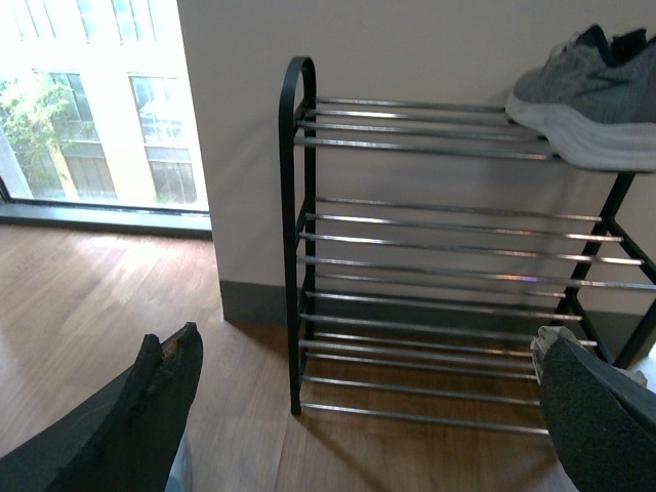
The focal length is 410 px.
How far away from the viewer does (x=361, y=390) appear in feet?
2.43

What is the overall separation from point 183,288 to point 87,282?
25.9 centimetres

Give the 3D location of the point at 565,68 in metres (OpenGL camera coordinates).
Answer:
(0.226, 0.175, -0.387)

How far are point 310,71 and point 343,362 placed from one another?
1.757 feet

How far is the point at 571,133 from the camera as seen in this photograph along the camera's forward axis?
0.38 m

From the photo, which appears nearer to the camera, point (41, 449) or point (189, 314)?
point (41, 449)

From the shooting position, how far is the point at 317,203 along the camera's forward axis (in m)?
0.66

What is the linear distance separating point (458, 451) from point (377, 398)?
0.15 meters

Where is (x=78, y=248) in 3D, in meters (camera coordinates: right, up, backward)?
(-0.714, 0.008, -1.160)

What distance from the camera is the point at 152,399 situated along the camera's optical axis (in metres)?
0.08

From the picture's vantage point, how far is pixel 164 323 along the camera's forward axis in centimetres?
90.2

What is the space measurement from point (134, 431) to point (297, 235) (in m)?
0.46

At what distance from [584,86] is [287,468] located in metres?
0.63

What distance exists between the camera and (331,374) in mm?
768

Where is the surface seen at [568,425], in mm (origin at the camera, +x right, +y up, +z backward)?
(52, -38, -87)

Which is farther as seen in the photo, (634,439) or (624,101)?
(624,101)

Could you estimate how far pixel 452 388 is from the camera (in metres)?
0.74

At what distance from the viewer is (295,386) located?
65.1cm

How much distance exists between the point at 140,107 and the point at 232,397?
887mm

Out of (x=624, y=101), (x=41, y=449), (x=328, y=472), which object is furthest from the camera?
(x=328, y=472)

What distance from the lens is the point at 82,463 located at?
6.2cm

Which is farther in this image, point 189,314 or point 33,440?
point 189,314

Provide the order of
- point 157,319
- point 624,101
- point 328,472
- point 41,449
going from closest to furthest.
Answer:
point 41,449 → point 624,101 → point 328,472 → point 157,319
